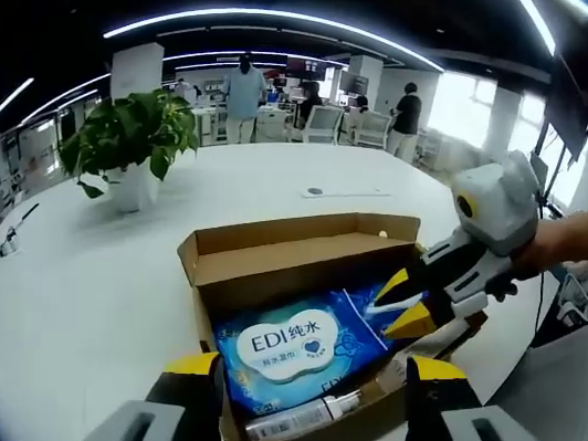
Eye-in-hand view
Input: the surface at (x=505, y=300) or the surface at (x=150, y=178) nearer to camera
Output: Going with the surface at (x=505, y=300).
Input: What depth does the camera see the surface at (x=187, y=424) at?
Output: The surface at (x=187, y=424) sits about 41 mm away.
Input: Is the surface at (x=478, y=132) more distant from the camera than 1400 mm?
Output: yes
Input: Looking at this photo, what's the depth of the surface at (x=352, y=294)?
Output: 265 mm.
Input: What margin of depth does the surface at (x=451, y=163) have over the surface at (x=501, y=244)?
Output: 3803 mm more distance.
